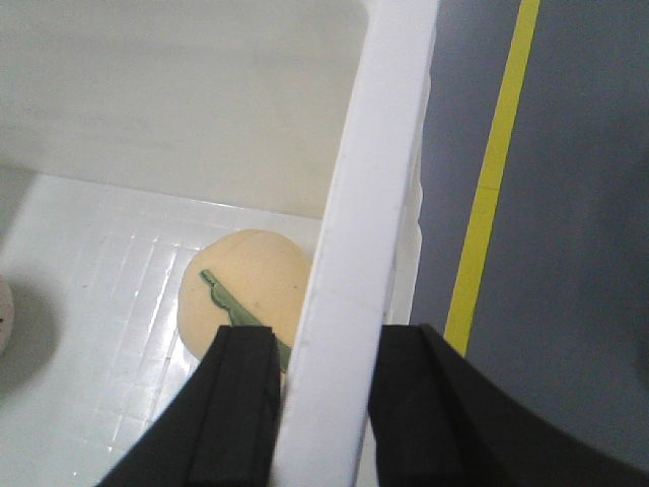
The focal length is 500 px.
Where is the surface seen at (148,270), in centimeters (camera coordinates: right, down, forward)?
(-12.1, 3.0, 34.7)

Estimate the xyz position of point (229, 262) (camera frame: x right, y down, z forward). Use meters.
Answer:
(-0.057, 0.022, 0.305)

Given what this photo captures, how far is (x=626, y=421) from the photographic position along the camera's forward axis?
100.0cm

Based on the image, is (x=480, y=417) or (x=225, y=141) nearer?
(x=480, y=417)

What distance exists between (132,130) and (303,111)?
0.130m

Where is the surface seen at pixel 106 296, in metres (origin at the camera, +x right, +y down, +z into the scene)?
(-0.150, 0.048, 0.349)

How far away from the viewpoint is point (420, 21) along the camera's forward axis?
0.119 metres

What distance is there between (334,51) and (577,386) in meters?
1.051

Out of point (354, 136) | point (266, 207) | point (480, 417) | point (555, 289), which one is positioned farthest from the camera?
point (555, 289)

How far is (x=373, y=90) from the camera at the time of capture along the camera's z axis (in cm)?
11.2

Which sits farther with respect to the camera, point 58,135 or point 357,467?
point 58,135

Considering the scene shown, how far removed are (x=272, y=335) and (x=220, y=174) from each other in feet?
0.701

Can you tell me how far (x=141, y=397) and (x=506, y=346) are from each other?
0.914 meters

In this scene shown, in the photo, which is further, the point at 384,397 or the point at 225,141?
the point at 225,141

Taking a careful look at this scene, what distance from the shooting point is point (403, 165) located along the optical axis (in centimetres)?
10.4

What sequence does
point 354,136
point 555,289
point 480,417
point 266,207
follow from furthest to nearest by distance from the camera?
point 555,289 > point 266,207 > point 354,136 > point 480,417

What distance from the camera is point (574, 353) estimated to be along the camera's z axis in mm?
1109

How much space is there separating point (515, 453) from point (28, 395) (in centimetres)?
35.9

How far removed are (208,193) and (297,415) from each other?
263 mm

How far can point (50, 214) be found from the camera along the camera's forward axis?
38.5 cm

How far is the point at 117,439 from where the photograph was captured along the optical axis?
313 millimetres

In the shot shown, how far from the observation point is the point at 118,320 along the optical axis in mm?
341

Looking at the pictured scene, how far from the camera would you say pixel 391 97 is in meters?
0.110
